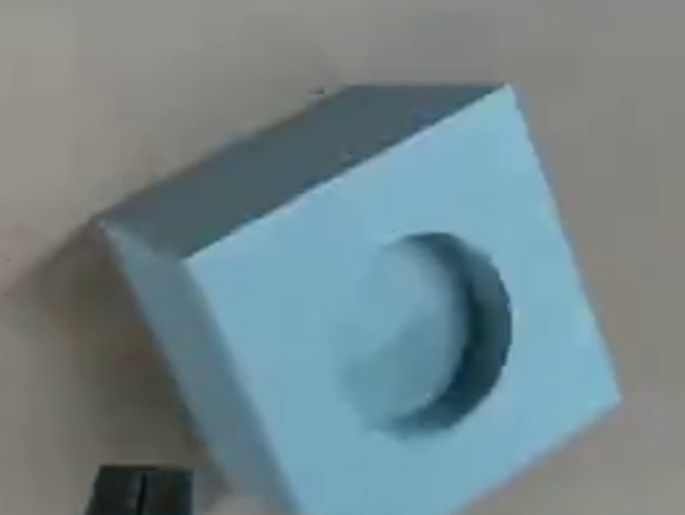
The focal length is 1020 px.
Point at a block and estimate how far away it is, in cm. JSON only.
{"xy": [359, 283], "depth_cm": 24.8}
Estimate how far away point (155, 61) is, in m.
0.301
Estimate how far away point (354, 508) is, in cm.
24.7
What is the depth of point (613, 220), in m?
0.359
